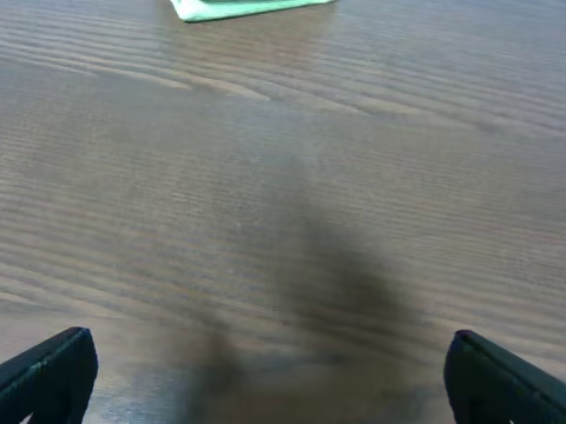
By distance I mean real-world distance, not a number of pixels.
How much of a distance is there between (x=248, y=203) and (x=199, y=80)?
12.3 centimetres

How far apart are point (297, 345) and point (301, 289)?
3.1 centimetres

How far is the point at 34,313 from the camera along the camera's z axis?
0.190 m

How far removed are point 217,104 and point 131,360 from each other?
188 millimetres

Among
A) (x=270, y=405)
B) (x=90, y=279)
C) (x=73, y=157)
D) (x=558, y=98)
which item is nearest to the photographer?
(x=270, y=405)

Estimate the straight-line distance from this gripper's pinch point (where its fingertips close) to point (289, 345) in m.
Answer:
0.105

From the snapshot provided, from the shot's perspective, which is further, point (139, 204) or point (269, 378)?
point (139, 204)

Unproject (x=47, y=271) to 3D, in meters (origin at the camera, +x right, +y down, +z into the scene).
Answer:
(-0.129, 0.033, 0.203)

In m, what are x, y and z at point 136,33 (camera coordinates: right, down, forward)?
(-0.129, -0.157, 0.329)

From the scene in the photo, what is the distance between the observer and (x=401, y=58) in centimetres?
34.0

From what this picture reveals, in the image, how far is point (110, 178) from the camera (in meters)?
0.241

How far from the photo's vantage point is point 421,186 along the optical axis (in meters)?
0.260

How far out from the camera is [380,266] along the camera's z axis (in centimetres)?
22.4

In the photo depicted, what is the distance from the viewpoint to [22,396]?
0.067 m

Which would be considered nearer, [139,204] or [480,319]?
[480,319]

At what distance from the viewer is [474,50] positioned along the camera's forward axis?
35.7 centimetres

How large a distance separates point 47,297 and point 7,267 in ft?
0.103

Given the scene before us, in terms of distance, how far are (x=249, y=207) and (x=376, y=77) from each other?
17.0cm

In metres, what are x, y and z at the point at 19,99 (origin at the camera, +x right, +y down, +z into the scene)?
(-0.195, -0.083, 0.272)

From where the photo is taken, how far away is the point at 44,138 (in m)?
0.254

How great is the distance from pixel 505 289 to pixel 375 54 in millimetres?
222

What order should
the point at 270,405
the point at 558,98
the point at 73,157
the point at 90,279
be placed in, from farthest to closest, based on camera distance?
the point at 558,98
the point at 73,157
the point at 90,279
the point at 270,405

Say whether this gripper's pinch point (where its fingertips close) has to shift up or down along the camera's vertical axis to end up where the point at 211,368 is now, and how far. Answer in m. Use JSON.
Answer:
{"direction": "down", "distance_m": 0.042}

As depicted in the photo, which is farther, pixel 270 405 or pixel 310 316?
pixel 310 316

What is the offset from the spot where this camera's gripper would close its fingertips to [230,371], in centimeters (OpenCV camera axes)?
(-2.1, 4.4, 8.9)

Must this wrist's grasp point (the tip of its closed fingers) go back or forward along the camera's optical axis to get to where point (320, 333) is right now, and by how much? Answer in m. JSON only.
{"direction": "forward", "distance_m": 0.104}

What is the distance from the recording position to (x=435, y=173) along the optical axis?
267 millimetres
